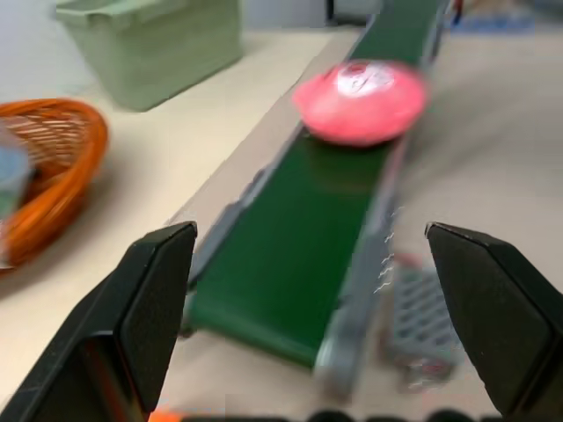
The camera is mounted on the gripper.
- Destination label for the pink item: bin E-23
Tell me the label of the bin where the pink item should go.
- Bin E-23
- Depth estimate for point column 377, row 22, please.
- 47.5 cm.
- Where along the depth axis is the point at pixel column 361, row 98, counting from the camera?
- 25.7 cm.
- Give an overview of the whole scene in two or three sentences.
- A narrow green conveyor belt with metallic side rails runs away from the camera across a pale surface, with a pink item resting on it. To the left are an orange woven basket with something inside and a light green container, and to the right of the belt is a grey block-like object with a dotted surface. Dark gripper fingers are visible at both sides of the blurry foreground.
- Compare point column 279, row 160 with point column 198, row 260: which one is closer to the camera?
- Point column 198, row 260.
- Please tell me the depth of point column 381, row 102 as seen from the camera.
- 25.6 cm.
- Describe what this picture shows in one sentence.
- A gripper's two dark fingers frame a green conveyor belt carrying a rounded pink item, with an orange basket and a pale green bin to the left.
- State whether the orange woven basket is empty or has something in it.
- Has something in it
